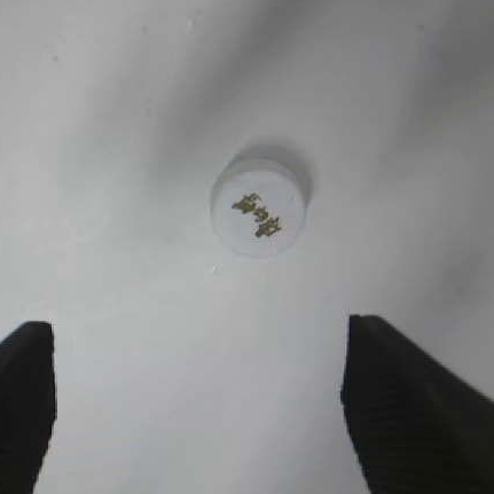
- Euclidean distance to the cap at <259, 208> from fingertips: 56 mm.
